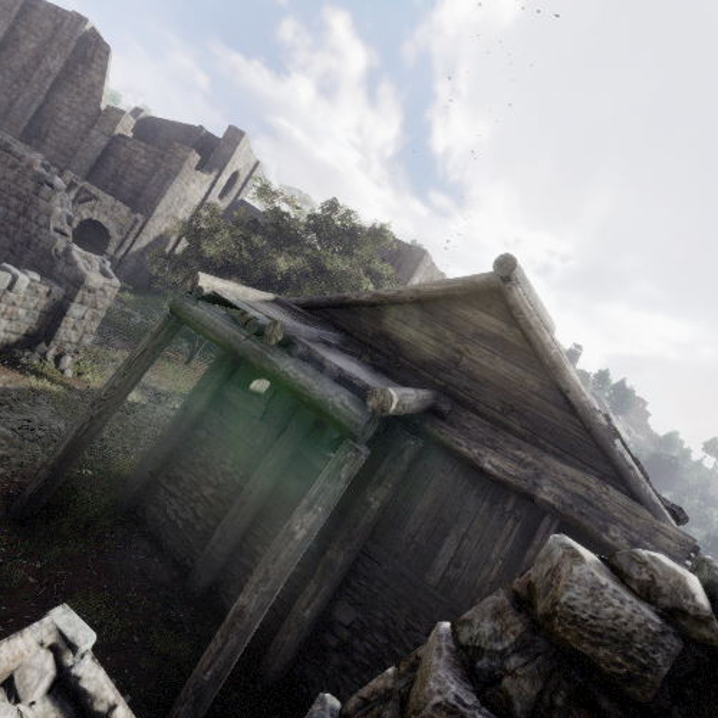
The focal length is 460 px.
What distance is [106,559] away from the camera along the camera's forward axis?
878 centimetres

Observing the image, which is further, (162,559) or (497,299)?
(162,559)

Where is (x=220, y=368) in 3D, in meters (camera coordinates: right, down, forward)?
(-3.03, 0.19, 10.31)

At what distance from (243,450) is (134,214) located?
2476 cm

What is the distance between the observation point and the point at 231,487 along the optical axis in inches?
379

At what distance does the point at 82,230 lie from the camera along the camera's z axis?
99.0 feet

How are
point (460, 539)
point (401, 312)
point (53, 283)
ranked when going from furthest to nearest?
1. point (53, 283)
2. point (401, 312)
3. point (460, 539)

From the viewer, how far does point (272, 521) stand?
29.8 feet

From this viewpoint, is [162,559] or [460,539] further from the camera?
[162,559]

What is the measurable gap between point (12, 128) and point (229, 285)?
3135cm

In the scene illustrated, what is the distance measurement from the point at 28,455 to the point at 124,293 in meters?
19.8

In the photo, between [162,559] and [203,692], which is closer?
[203,692]

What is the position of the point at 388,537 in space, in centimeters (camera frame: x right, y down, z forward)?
(55, 317, 825)

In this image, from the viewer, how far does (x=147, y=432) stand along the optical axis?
14.2 metres

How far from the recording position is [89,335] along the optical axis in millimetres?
15608

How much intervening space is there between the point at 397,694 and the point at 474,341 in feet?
20.6

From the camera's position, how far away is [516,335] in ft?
27.0

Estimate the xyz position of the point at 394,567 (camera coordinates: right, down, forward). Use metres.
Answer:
(0.63, 3.59, 8.03)

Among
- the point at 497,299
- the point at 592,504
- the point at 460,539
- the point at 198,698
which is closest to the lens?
the point at 198,698

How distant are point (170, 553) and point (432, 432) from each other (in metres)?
5.99

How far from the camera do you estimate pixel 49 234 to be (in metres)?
15.4

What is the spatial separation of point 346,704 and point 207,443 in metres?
7.47

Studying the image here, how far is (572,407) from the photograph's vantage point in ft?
25.0
